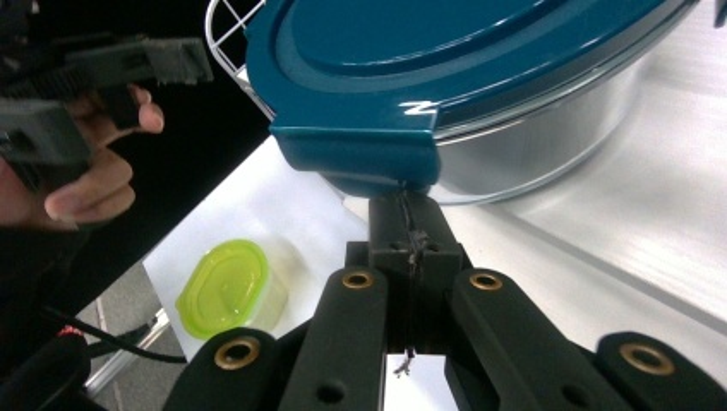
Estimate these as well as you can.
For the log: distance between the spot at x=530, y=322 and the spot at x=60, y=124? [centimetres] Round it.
17
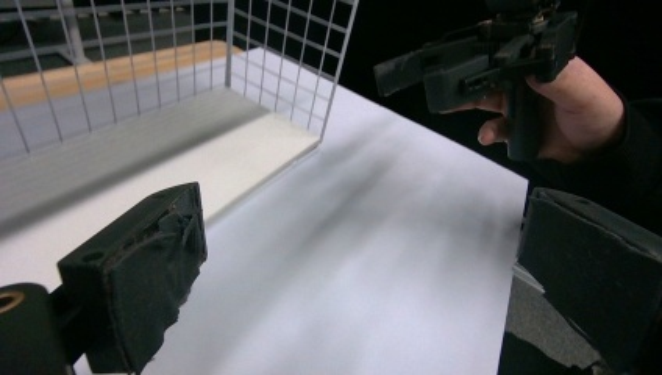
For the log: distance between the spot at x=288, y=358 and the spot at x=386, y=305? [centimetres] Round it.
9
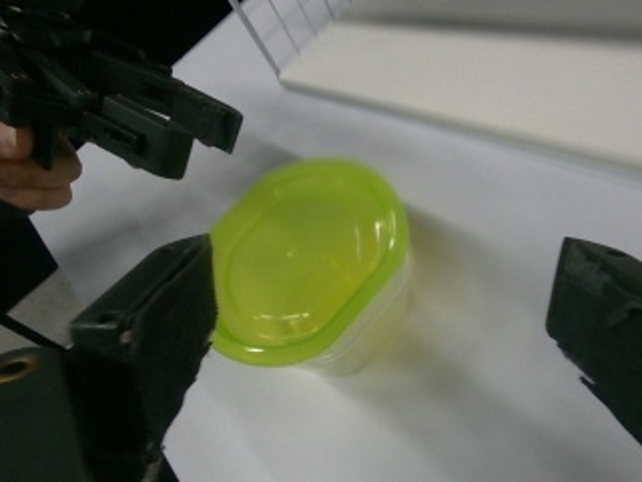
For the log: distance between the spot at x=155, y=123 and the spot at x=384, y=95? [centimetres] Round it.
18
